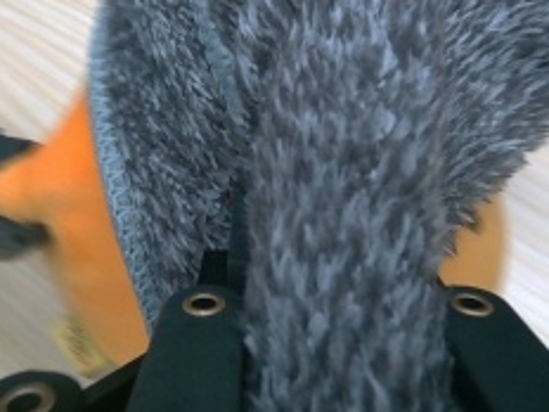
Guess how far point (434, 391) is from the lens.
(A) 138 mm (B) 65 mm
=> (B) 65 mm
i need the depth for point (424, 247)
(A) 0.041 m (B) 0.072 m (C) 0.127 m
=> (B) 0.072 m
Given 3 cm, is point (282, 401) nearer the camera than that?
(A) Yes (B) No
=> (B) No
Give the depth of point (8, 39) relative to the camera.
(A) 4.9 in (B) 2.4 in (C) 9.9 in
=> (C) 9.9 in
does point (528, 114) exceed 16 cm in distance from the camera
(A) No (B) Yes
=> (A) No
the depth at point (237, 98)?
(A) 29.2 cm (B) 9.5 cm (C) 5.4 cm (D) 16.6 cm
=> (B) 9.5 cm
